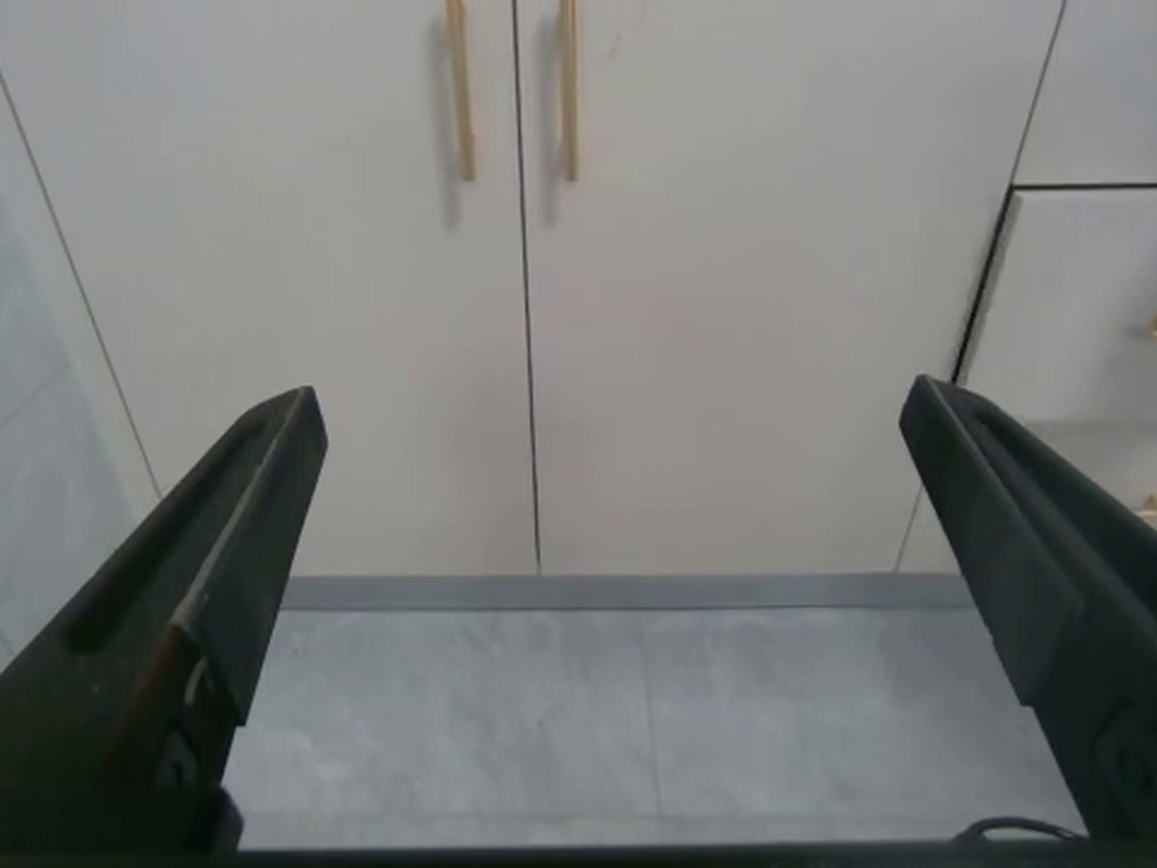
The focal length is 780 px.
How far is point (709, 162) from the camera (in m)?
0.629
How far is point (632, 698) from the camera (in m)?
0.878
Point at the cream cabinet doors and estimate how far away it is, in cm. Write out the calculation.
Location: (512, 288)
Edge pixels: (88, 293), (523, 275)
Size in pixels = sqrt((523 - 88)**2 + (293 - 275)**2) = 435 px
Real size ~ 38.4 cm
Distance from the camera = focal length * real size / size in pixels = 780 * 38.4 / 435 = 68.9 cm
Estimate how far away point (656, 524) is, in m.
0.851
